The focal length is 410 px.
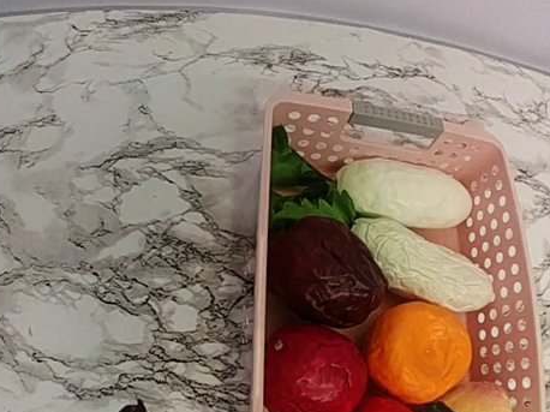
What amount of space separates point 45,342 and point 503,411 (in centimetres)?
33.6

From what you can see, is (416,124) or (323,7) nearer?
(416,124)

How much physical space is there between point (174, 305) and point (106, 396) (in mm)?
87

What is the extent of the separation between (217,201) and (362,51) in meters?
0.257

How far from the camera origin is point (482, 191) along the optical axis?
13.05 inches

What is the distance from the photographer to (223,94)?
380mm

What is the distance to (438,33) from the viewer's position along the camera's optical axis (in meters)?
0.502

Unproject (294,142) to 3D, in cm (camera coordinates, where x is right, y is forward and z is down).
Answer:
(1.6, 32.5, -5.1)

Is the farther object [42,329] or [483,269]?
[483,269]

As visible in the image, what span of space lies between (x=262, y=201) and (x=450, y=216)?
174 millimetres

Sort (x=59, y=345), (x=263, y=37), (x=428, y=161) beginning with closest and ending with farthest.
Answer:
(x=59, y=345)
(x=428, y=161)
(x=263, y=37)

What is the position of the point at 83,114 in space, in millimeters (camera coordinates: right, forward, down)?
(-178, 343, -86)

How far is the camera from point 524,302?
26.2 cm

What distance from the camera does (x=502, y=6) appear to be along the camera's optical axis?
0.449m

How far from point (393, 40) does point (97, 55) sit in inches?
13.65

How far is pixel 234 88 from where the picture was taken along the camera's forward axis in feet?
1.266

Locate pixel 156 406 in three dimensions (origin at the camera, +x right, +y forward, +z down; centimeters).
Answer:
(-8.5, 25.7, 14.3)

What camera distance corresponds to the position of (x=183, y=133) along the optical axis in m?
0.353

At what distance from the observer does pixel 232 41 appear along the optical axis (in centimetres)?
41.3

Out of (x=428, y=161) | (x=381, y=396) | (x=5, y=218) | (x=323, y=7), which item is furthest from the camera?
(x=323, y=7)

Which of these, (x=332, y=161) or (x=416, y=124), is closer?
(x=416, y=124)

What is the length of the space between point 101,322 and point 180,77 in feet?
0.788

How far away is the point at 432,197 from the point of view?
31.4 centimetres
